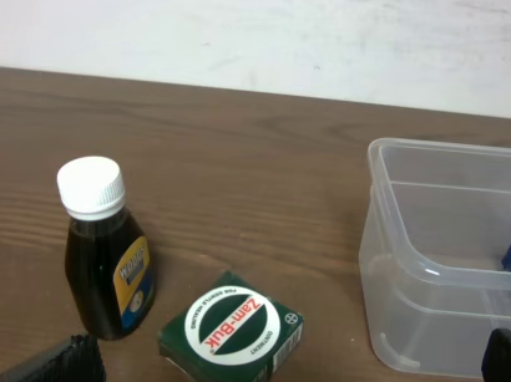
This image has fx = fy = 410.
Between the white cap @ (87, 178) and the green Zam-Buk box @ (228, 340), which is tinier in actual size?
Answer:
white cap
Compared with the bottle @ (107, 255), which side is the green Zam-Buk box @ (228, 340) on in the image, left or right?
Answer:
right
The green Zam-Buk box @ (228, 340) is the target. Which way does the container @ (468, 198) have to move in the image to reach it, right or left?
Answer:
left
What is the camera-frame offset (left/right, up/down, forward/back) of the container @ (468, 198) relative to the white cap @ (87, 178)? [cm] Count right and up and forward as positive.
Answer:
(+23.9, -0.6, +11.0)
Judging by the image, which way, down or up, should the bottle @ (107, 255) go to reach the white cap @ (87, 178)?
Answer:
up
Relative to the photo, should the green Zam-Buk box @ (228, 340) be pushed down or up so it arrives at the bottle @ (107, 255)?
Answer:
up
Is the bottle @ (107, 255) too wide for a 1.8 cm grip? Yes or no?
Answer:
yes
